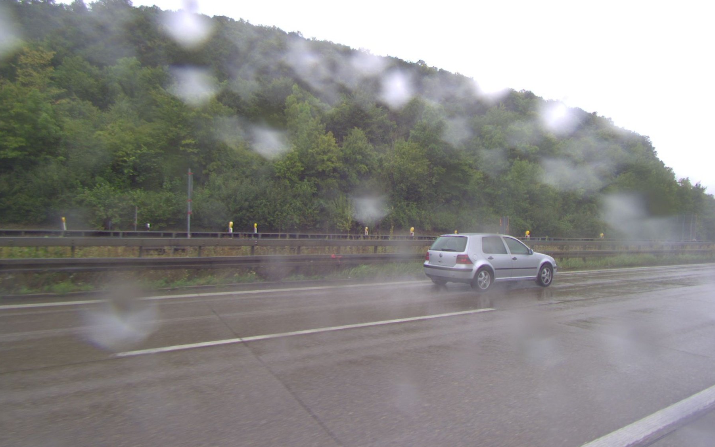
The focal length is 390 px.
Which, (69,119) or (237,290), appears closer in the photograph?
(237,290)

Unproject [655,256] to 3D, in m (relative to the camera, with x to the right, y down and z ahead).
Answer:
(16.32, 1.74, 21.27)

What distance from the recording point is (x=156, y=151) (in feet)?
112

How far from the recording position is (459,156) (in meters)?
49.3

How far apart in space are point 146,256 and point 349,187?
33522 millimetres

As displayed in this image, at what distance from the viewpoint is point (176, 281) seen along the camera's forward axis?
902 centimetres

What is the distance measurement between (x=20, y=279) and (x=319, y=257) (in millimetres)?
6612

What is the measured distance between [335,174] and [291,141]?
242 inches

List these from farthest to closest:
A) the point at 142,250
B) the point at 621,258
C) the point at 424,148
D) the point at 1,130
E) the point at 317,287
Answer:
1. the point at 424,148
2. the point at 1,130
3. the point at 621,258
4. the point at 142,250
5. the point at 317,287

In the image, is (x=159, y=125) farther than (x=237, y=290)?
Yes

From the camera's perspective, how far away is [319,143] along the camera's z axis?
41.1m

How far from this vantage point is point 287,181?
37.1 metres

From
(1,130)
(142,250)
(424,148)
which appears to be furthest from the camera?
(424,148)

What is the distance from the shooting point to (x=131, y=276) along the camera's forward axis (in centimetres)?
867

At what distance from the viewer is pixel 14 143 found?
92.2 ft

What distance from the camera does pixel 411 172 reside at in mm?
45137

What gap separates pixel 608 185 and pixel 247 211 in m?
65.5

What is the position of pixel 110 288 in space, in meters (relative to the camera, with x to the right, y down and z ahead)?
(-5.31, 1.34, 8.42)

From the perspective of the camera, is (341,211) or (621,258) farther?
(341,211)

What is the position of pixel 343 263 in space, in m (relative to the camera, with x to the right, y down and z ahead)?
(-0.42, 1.19, 11.95)

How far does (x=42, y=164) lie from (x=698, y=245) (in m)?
45.1

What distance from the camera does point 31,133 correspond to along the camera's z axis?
29.2 metres

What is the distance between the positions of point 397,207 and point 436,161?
29.7 feet
